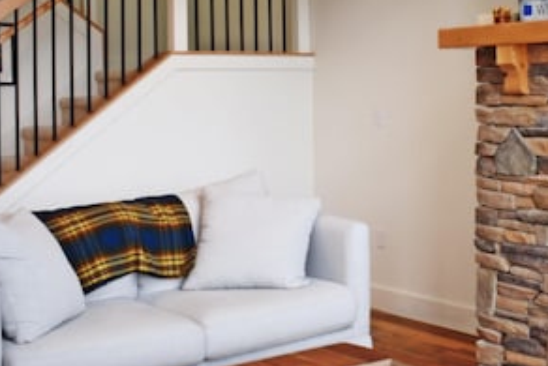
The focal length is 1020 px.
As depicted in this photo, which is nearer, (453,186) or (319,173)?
(453,186)

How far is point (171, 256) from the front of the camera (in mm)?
4469

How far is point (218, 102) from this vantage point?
20.2ft

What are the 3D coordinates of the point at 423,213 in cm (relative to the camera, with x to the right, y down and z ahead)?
(83, 17, 562)

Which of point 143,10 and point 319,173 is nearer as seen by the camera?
point 319,173

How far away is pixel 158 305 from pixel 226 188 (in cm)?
71

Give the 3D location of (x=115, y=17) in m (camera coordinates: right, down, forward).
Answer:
(-1.20, -1.25, 7.80)

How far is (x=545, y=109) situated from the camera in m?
3.99

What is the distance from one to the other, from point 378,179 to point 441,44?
177 centimetres

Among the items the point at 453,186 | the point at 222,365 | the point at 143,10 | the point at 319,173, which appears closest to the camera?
the point at 222,365

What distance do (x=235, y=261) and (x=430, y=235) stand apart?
1.60 meters

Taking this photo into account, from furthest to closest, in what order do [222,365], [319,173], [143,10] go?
[143,10] → [319,173] → [222,365]

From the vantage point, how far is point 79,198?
5766 millimetres

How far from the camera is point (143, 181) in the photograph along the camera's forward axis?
19.6 ft

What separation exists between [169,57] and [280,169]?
1052 mm

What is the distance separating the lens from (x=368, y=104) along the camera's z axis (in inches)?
237

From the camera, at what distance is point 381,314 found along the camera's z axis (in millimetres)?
5864

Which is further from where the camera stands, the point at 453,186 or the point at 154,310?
the point at 453,186

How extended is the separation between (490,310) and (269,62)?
2569 mm

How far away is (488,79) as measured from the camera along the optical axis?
424cm

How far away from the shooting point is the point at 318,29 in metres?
6.41

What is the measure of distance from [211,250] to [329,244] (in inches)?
20.0

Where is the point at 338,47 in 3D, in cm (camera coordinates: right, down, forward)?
(40, -83, 623)
